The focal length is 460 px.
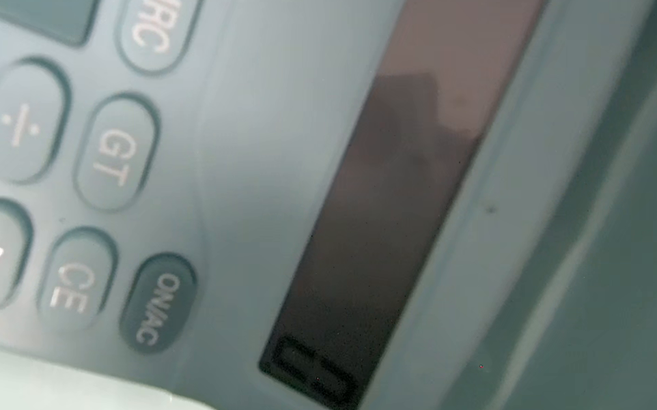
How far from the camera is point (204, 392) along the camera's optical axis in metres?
0.086

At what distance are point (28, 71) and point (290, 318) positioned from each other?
58 mm

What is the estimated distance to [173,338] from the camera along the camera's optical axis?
0.082 metres

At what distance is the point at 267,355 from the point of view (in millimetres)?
87

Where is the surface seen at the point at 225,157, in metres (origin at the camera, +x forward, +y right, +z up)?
(0.074, -0.018, 0.007)

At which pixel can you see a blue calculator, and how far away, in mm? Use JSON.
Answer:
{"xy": [29, 67], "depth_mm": 57}

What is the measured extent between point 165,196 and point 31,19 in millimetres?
32

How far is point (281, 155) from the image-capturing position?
76mm

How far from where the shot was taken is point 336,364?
0.089 metres

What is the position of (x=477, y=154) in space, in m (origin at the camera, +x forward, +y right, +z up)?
(0.084, 0.024, 0.008)

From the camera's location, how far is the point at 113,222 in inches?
2.81

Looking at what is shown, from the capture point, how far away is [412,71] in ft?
0.251

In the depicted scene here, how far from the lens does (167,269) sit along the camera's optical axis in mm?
78

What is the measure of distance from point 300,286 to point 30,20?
0.059m
